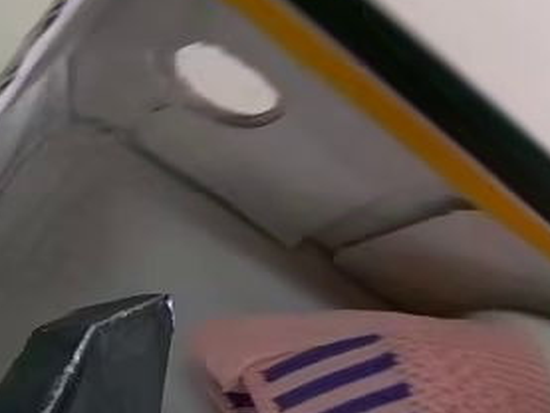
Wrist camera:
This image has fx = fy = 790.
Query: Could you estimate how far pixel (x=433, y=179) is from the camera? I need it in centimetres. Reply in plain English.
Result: The picture puts pixel (x=433, y=179) at a depth of 13.4 cm.
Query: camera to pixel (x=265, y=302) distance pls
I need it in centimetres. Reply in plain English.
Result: In this image, the depth of pixel (x=265, y=302) is roughly 16.6 cm.
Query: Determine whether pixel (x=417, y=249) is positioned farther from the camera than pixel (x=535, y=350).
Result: Yes
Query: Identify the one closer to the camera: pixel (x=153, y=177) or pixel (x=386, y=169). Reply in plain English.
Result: In this photo, of pixel (x=153, y=177) and pixel (x=386, y=169), the one closer to the camera is pixel (x=386, y=169).
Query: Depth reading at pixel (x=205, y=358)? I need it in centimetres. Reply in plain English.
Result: The distance from the camera to pixel (x=205, y=358) is 15.1 cm.
